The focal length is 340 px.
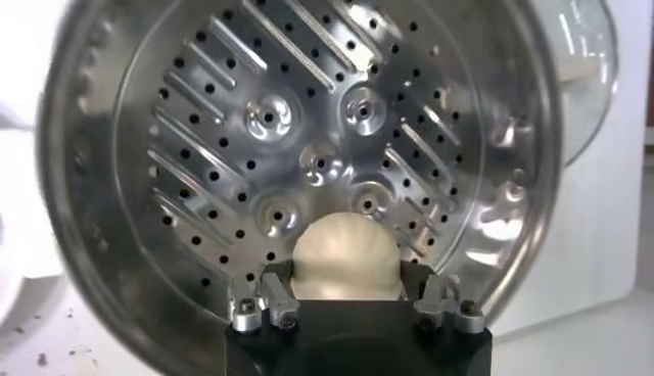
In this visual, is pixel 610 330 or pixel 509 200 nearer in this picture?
pixel 509 200

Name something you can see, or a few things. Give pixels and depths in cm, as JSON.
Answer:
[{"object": "perforated tray", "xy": [308, 133], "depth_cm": 24.2}, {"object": "baozi", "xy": [344, 259], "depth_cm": 22.2}]

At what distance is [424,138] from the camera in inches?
10.42

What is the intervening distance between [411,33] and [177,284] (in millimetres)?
246

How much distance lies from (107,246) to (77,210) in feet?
0.097

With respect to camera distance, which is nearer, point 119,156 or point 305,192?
point 119,156

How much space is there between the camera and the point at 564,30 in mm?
442

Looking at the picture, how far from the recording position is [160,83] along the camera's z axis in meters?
0.213

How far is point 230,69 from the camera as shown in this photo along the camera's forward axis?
223 millimetres

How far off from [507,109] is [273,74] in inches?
6.75

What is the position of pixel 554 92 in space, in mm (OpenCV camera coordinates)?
(140, -61, 208)

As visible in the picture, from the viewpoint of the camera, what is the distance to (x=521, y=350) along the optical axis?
482 millimetres

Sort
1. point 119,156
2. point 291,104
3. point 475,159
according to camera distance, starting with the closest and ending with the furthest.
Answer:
1. point 119,156
2. point 291,104
3. point 475,159

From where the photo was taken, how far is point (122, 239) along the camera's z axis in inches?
8.07

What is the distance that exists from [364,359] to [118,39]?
20.1 cm

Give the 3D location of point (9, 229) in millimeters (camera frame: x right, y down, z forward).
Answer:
(-316, 39, 327)

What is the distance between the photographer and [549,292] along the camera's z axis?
517 millimetres

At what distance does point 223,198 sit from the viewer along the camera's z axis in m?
0.236
